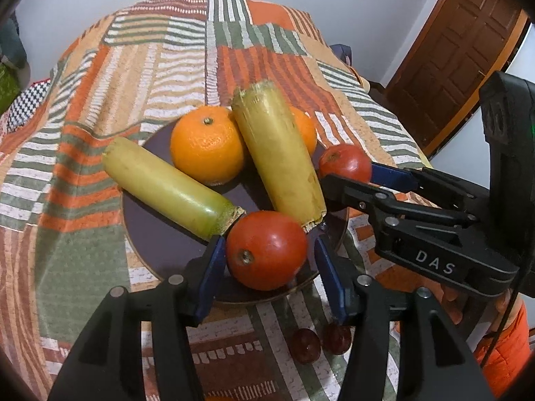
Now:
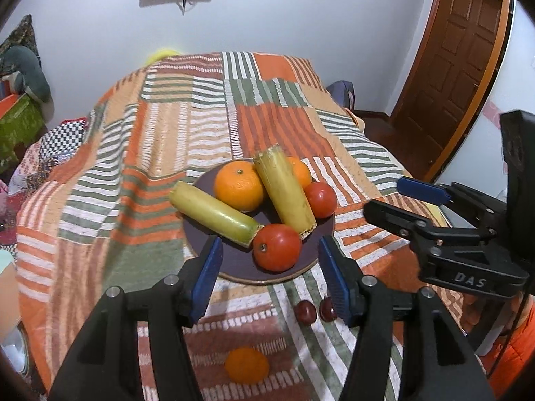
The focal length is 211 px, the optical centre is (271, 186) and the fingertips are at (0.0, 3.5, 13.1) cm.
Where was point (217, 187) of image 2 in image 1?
[174, 145]
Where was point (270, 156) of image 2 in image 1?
[258, 94]
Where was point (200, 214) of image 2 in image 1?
[142, 188]
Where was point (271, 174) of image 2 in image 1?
[258, 123]
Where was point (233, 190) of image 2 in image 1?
[197, 151]
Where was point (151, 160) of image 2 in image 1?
[100, 113]
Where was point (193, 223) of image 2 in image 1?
[137, 202]
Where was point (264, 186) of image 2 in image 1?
[245, 143]
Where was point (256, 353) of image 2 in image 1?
[234, 399]
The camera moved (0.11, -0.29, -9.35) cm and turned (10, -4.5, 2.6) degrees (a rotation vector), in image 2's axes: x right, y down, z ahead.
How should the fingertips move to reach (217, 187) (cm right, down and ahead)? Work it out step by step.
Match in image 1: (174, 145)
Lens distortion: too large to triangulate
Depth ~ 24.5 cm
Right of the camera = (x - centre x) * depth / focal length = (217 - 271) * 24.5 / 211 = -6.3 cm
Down from the camera = (y - centre y) * depth / focal length = (187 - 186) * 24.5 / 211 = 0.1 cm
Offset = (right, down, depth) - fingertips = (-6.3, 0.1, 24.5) - (0.0, 3.5, 13.1) = (-6.3, -3.4, 11.4) cm
Between the fingers? no
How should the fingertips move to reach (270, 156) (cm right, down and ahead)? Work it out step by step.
Match in image 1: (258, 94)
Lens distortion: too large to triangulate
Depth ~ 23.0 cm
Right of the camera = (x - centre x) * depth / focal length = (270 - 271) * 23.0 / 211 = -0.1 cm
Down from the camera = (y - centre y) * depth / focal length = (156 - 186) * 23.0 / 211 = -3.3 cm
Offset = (right, down, depth) - fingertips = (-0.1, -3.3, 23.0) - (0.0, 3.5, 13.1) = (-0.1, -6.8, 9.9) cm
Between the fingers? no
